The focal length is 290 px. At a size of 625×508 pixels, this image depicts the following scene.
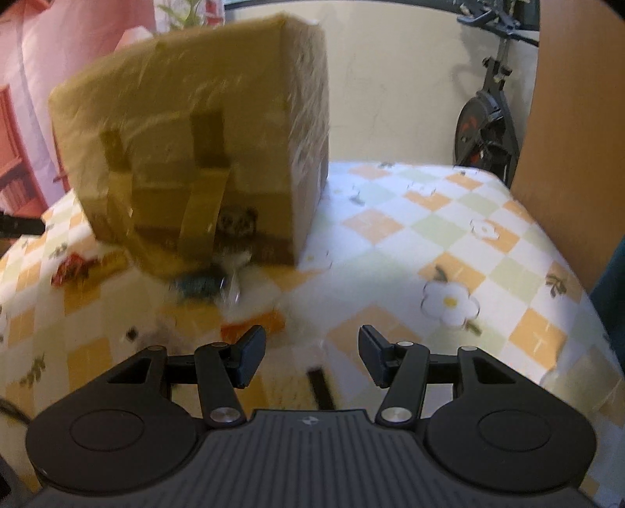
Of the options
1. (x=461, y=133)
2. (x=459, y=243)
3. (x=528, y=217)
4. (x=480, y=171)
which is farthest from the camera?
(x=461, y=133)

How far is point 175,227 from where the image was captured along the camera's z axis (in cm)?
26.9

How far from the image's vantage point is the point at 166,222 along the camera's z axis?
0.878 ft

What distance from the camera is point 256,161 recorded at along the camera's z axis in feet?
0.684

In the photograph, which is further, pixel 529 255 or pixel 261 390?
pixel 529 255

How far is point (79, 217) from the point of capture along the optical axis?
396 mm

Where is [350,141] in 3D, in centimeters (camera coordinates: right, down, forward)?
(23.5, -69.4, 160.2)

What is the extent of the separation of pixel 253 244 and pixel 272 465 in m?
0.234

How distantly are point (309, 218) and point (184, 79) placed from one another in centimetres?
19.1

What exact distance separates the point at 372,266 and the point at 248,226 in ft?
0.403

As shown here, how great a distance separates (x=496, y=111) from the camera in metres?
0.908

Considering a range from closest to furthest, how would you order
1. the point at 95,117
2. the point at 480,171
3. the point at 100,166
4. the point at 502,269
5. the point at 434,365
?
the point at 434,365 → the point at 95,117 → the point at 100,166 → the point at 502,269 → the point at 480,171

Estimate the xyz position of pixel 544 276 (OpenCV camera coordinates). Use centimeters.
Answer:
(26.3, 1.9, 25.0)

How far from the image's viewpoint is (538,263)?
0.266 meters

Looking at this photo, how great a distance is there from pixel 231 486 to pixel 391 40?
5.553 feet

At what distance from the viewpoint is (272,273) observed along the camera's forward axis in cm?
27.6

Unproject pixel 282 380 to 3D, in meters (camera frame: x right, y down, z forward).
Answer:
(-0.018, 0.077, 0.174)

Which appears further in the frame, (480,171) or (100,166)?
(480,171)

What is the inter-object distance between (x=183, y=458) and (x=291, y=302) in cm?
20.8

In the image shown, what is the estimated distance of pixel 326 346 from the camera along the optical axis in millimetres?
214

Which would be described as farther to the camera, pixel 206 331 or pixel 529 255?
pixel 529 255

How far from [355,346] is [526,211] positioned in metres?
0.377

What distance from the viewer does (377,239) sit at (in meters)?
0.308
